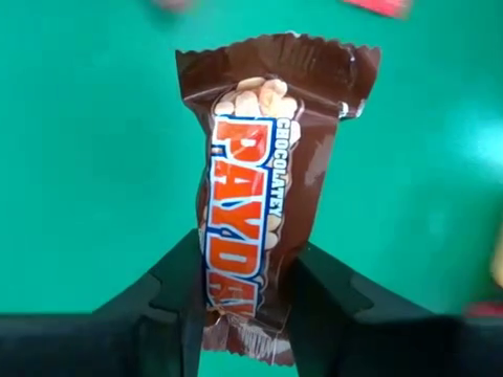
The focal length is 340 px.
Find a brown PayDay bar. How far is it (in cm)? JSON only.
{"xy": [274, 87], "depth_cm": 7.6}
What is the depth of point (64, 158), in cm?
18.4
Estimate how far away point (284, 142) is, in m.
0.08
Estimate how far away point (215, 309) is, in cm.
9.0
